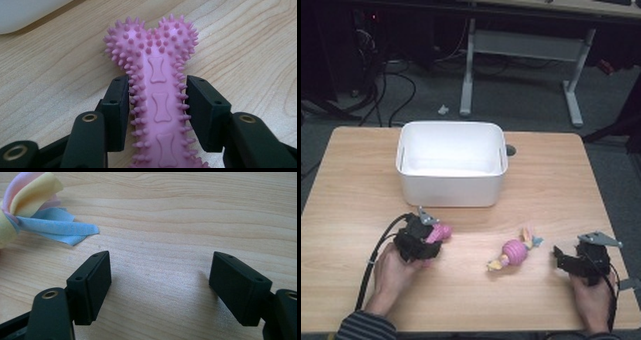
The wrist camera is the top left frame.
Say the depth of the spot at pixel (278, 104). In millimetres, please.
121

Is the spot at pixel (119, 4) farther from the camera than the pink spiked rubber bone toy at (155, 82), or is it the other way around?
spot at pixel (119, 4)

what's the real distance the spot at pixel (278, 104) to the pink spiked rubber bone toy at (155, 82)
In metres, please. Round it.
0.09

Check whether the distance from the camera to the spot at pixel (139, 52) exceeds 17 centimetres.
Nope.

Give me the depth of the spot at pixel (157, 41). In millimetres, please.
88

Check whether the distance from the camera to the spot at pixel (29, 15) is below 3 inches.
Nope.

